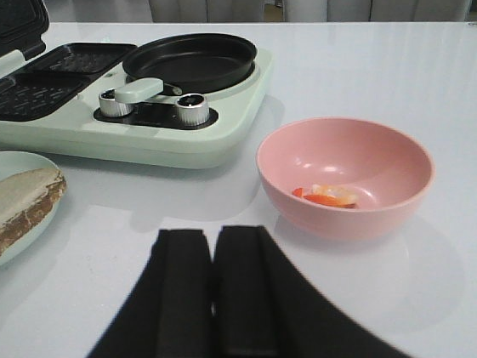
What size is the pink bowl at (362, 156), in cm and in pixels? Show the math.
Real size ≈ 12.1 cm
Edge pixels: (261, 178), (432, 178)
Size in the image = 432 - 261 = 171 px
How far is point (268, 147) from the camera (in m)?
0.362
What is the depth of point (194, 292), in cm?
8.5
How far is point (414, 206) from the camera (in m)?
0.289
